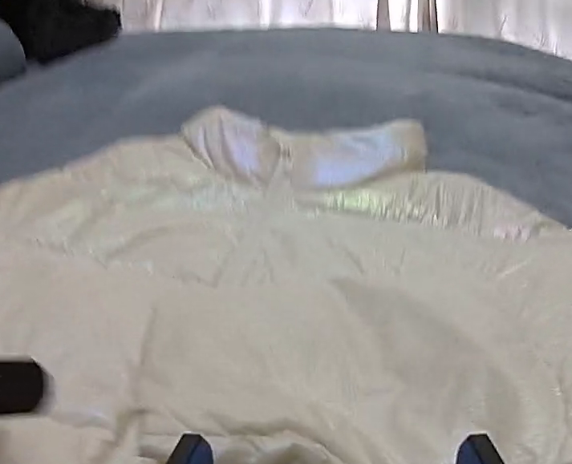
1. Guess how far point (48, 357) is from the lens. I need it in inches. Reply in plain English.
From where the picture was taken, point (48, 357) is about 10.0 in away.
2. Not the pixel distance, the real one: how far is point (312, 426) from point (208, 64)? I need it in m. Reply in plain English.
The vector from point (312, 426) to point (208, 64) has a length of 0.809 m.
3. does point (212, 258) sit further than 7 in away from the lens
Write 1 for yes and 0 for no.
1
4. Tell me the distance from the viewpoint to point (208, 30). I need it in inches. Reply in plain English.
From the viewpoint of this photo, point (208, 30) is 48.6 in away.
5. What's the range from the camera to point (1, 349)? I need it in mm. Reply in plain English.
From the lens, point (1, 349) is about 258 mm away.
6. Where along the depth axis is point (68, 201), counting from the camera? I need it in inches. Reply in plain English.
The estimated depth of point (68, 201) from the camera is 16.1 in.
